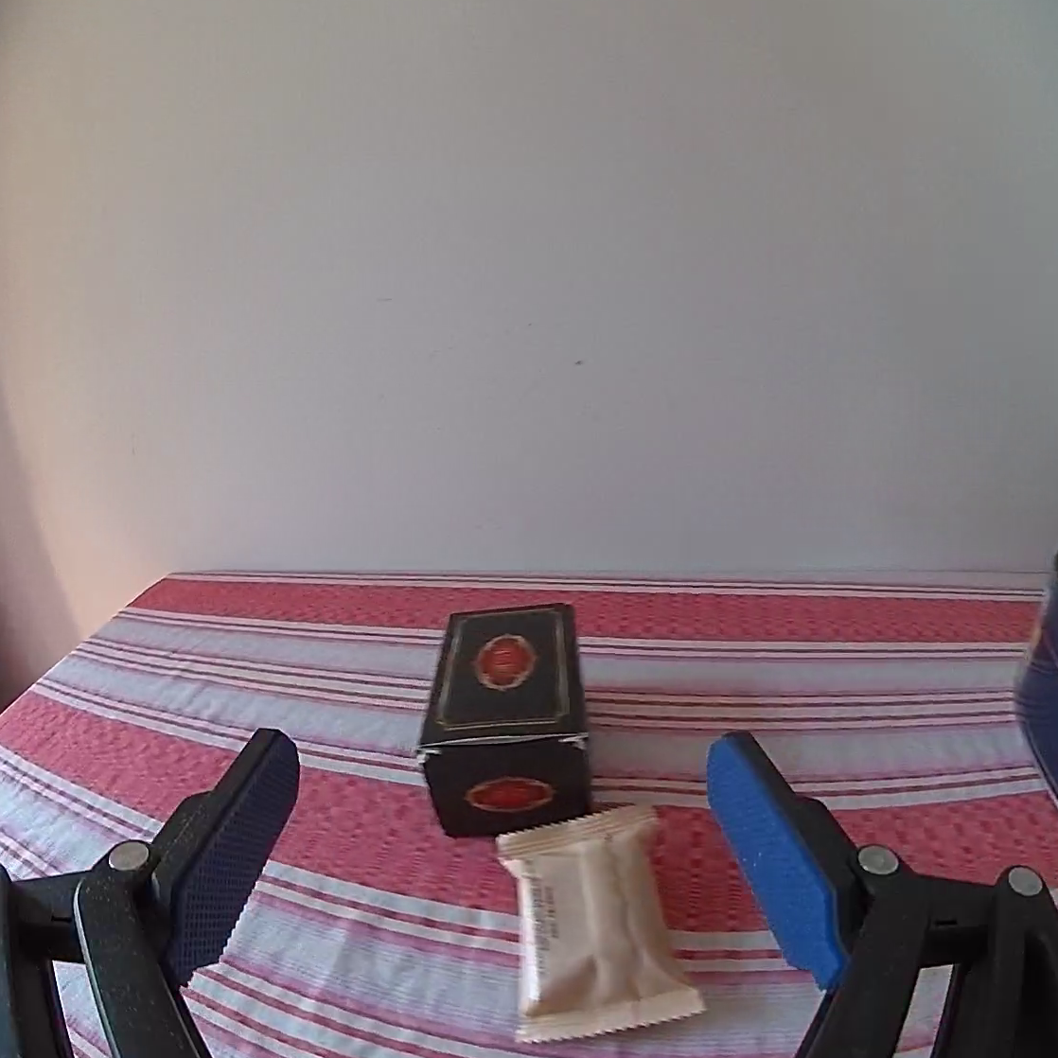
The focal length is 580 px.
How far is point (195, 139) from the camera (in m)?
0.287
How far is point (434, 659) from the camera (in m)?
0.309
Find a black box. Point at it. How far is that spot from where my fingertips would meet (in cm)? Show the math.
Where the fingertips would meet: at (498, 728), depth: about 13.1 cm
Black box: at (502, 751), depth: about 17.8 cm
Forward = object depth - fingertip depth = 17.8 - 13.1 = 4.7 cm
Right of the fingertips: about 0.1 cm
Down from the fingertips: about 2.0 cm
Distance = sqrt(forward^2 + right^2 + down^2) = sqrt(4.7^2 + 0.1^2 + 2.0^2) = 5.1 cm
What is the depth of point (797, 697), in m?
0.245
